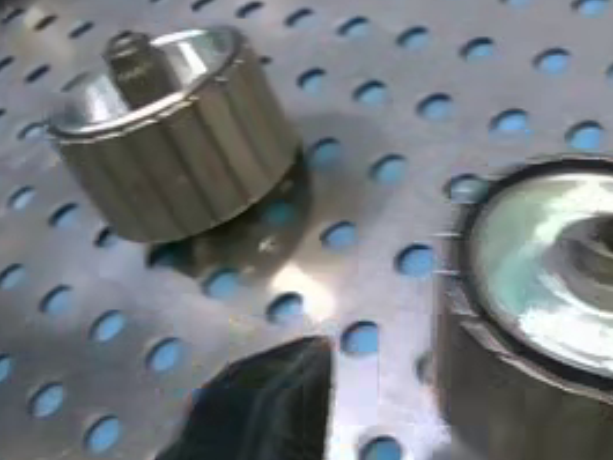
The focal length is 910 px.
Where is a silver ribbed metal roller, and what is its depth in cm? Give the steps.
Location: (176, 139)
Opposite edges: (113, 38), (232, 217)
Apparent size = √((232 - 113)² + (217 - 38)²) = 215 px
Physical size ≈ 4.0 cm
Depth = focal length · physical size / apparent size = 910 · 4.0 / 215 = 16.9 cm
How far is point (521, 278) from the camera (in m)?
0.107
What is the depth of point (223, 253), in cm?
17.0
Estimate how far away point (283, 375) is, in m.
0.089
